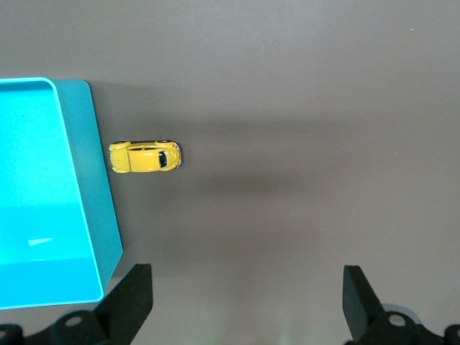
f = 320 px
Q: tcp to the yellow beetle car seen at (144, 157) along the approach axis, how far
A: 0.32 m.
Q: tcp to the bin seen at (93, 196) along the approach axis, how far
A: 0.30 m.
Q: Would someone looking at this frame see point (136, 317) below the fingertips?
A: Yes.
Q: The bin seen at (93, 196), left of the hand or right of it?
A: Left.
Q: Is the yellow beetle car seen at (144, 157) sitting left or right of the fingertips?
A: Left.
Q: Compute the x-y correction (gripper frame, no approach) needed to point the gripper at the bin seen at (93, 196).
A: 0.24 m left / 0.03 m down.
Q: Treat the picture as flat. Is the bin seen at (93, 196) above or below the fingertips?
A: Above.
